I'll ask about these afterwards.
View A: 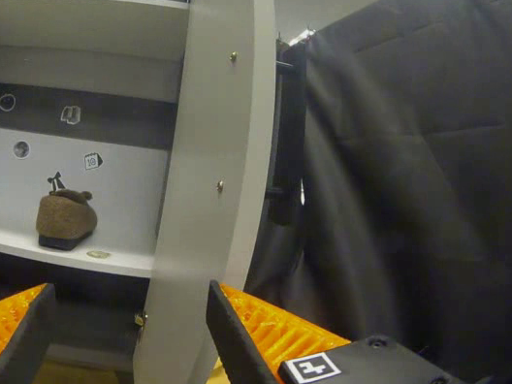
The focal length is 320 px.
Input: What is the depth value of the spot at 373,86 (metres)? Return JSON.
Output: {"value_m": 1.046}
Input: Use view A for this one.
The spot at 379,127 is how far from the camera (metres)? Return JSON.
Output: {"value_m": 1.025}
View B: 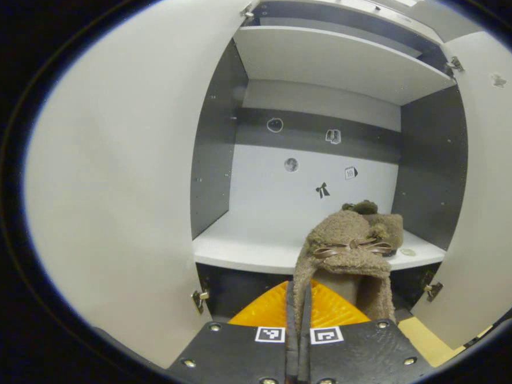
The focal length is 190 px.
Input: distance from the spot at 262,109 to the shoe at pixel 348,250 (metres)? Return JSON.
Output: {"value_m": 0.463}
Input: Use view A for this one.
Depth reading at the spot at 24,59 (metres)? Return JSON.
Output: {"value_m": 0.515}
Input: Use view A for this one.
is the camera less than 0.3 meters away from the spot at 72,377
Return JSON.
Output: {"value": false}
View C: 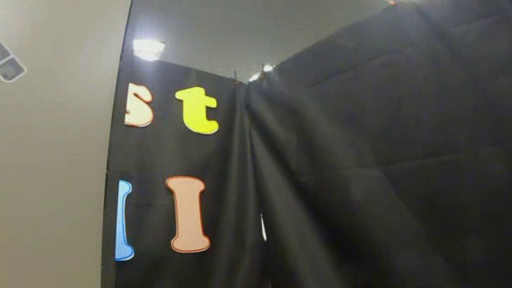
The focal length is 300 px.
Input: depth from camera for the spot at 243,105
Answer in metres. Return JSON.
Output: {"value_m": 1.463}
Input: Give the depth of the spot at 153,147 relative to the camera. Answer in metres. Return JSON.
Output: {"value_m": 1.078}
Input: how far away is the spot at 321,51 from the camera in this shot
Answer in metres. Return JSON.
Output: {"value_m": 1.145}
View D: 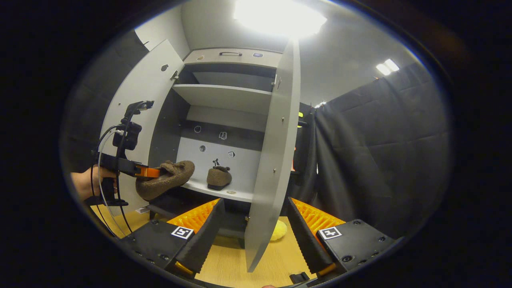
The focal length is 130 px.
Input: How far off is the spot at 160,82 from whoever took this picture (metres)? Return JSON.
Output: {"value_m": 0.358}
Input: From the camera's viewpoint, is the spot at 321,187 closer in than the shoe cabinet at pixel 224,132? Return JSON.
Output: {"value": false}
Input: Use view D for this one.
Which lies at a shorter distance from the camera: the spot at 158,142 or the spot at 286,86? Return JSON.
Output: {"value": "spot at 286,86"}
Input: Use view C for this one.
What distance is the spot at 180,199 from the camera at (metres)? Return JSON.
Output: {"value_m": 1.057}
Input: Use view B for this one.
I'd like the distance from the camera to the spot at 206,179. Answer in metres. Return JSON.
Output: {"value_m": 0.324}
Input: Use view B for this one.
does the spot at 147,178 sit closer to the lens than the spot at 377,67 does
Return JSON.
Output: {"value": true}
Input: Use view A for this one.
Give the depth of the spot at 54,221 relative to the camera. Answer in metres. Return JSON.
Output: {"value_m": 0.379}
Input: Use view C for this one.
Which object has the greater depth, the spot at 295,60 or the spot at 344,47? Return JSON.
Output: {"value": "spot at 295,60"}
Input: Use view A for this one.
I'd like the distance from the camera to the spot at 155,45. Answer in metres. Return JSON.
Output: {"value_m": 0.560}
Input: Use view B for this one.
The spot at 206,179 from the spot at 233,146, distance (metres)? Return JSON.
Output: {"value_m": 0.178}
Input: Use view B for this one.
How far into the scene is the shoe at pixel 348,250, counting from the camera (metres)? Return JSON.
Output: {"value_m": 0.131}
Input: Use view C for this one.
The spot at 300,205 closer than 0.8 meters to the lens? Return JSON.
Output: {"value": false}
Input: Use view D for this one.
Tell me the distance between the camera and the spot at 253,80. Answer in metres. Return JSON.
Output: {"value_m": 0.612}
